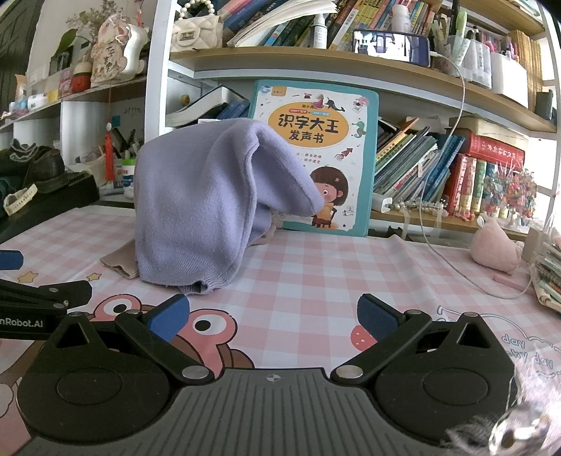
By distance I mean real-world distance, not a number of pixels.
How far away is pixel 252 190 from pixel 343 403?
0.714 feet

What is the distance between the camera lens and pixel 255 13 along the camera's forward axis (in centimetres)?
40.2

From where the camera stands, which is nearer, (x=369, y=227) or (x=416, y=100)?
(x=369, y=227)

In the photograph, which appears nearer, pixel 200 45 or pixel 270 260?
pixel 270 260

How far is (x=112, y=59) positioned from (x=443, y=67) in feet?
2.20

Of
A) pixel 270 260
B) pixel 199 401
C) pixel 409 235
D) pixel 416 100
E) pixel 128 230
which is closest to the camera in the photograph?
pixel 199 401

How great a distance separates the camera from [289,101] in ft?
1.44

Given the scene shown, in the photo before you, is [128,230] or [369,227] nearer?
[128,230]

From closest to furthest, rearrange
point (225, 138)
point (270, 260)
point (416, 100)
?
point (225, 138)
point (270, 260)
point (416, 100)

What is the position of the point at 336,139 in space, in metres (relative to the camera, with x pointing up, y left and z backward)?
(0.164, -0.111, -0.422)

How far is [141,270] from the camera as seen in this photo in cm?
25.7

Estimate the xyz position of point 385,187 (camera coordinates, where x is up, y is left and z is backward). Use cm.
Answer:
(9.4, -22.8, -48.9)

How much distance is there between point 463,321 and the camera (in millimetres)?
68

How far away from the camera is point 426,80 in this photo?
364 mm

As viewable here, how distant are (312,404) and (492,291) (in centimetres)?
37.6

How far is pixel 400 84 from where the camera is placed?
0.43 metres

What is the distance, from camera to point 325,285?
0.28 meters

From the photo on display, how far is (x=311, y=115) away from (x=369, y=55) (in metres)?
0.16

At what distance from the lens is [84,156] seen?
0.64 metres

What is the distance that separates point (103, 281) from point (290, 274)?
0.22 meters

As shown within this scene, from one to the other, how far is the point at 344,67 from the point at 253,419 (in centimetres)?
53.5

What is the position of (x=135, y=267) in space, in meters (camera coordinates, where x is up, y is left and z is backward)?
(-0.038, 0.157, -0.271)

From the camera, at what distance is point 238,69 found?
493 mm
